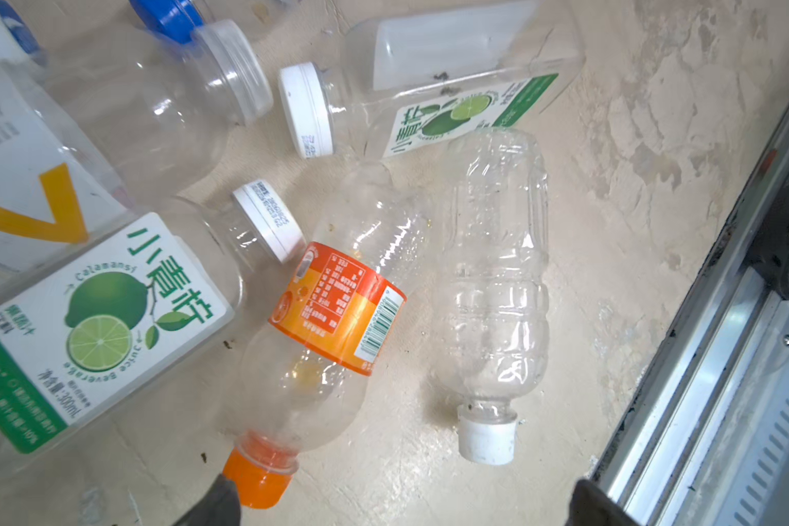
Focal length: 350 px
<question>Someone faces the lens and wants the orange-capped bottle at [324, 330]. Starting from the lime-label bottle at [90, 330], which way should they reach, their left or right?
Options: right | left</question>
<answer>left</answer>
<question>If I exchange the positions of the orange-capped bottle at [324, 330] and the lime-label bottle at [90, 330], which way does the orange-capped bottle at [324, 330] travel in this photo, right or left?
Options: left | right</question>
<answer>left</answer>
